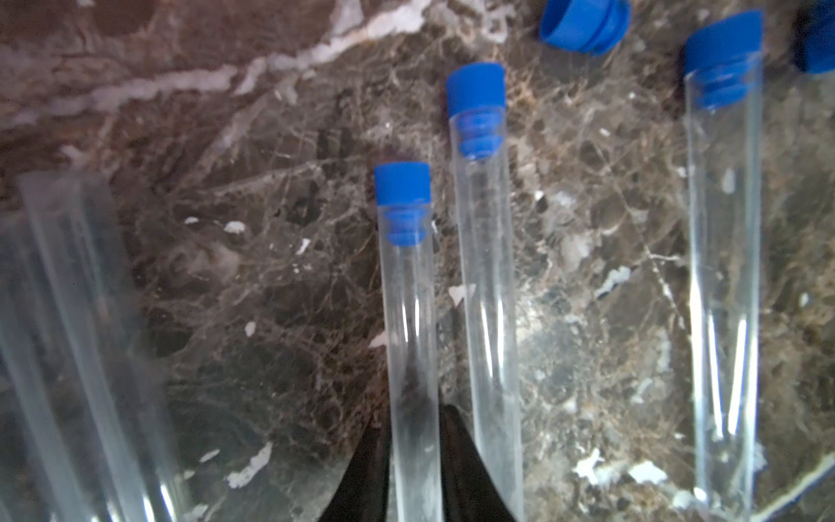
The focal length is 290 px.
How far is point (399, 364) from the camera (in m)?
0.09
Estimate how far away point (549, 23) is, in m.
0.08
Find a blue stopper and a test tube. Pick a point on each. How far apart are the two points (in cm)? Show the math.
Blue stopper: at (584, 26), depth ≈ 7.7 cm
Test tube: at (476, 102), depth ≈ 7.7 cm
Difference across the image ≈ 3.5 cm
Depth difference = 7.7 - 7.7 = 0.0 cm
Straight-line distance = √(difference across the image² + depth difference²) = √(3.5² + 0.0²) = 3.5 cm
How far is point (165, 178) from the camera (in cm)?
8.3
